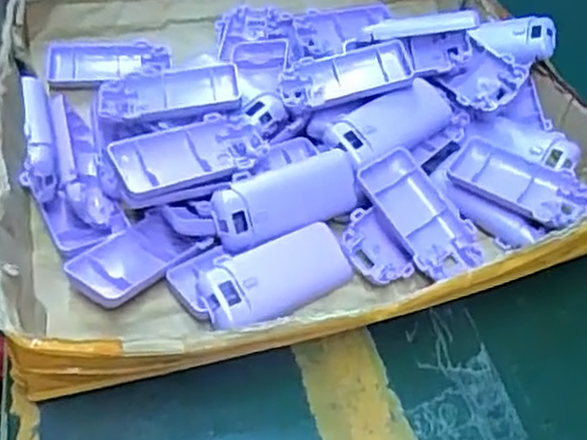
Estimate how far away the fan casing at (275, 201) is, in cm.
44.5
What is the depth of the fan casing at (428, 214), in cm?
45.8
